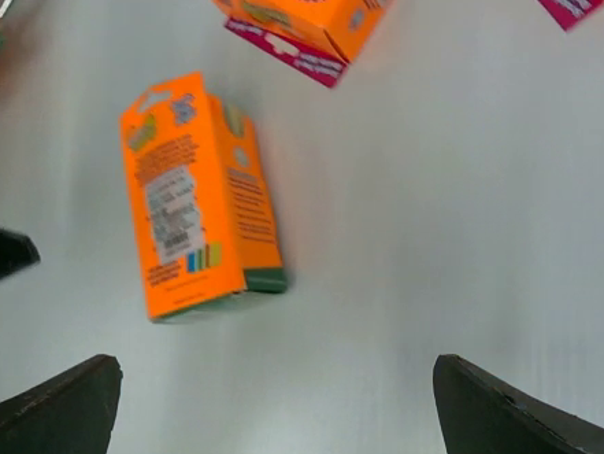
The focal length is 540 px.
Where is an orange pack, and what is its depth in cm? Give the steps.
Position in the image: (203, 218)
Endpoints: (174, 80), (219, 306)
Size in the image = √((219 - 174)² + (306 - 80)²) = 230 px
Actual size ≈ 13.3 cm
Depth = focal length × actual size / size in the image = 540 × 13.3 / 230 = 31.2 cm
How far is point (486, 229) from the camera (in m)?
0.271
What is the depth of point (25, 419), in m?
0.099
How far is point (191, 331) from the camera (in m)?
0.354
